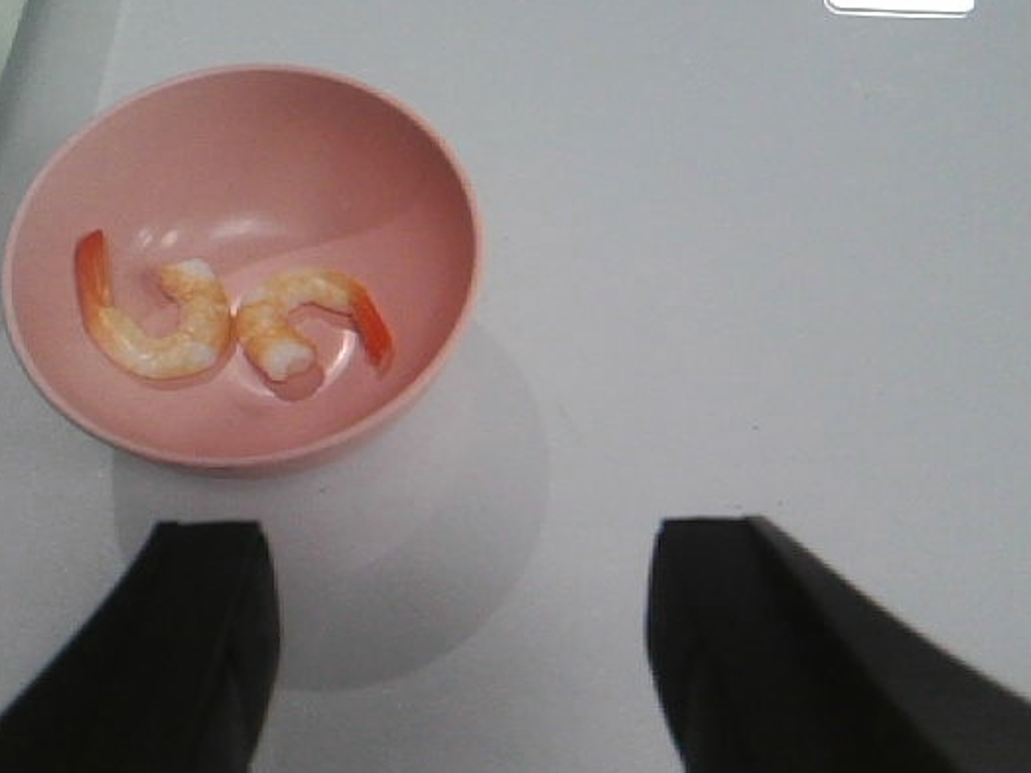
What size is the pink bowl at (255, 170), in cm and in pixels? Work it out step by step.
Actual size ≈ 13.2 cm
Opposite edges: (4, 270), (478, 270)
Apparent size = 478 - 4 = 474 px
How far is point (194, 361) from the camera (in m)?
0.309
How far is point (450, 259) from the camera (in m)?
0.297
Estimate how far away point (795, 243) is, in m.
0.351
